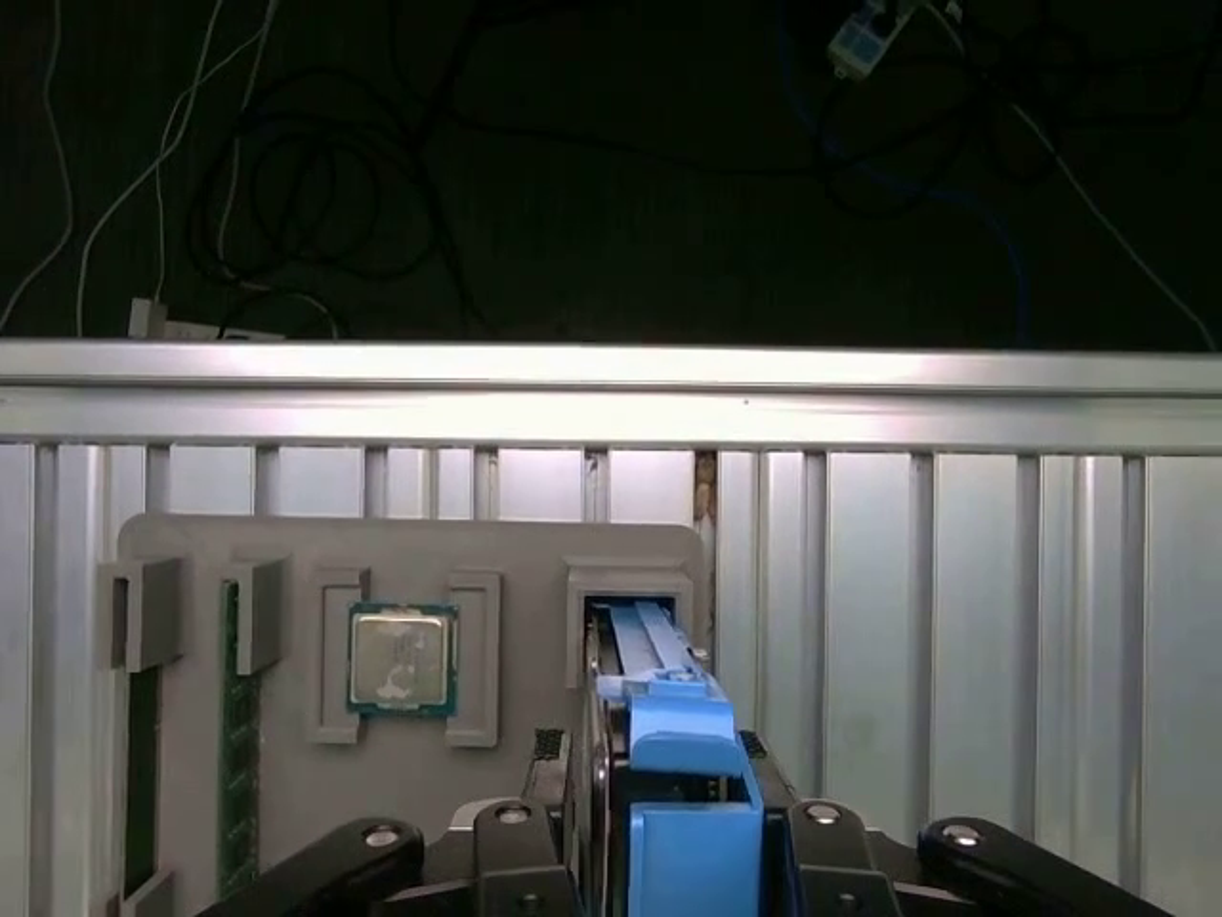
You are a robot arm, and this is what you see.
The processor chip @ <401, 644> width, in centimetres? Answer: 3.5 centimetres.
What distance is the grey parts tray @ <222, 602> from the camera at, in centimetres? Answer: 23.9 centimetres.
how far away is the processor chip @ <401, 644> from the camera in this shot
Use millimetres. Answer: 252 millimetres.
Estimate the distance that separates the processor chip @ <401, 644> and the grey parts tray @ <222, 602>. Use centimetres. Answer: 5.8 centimetres.
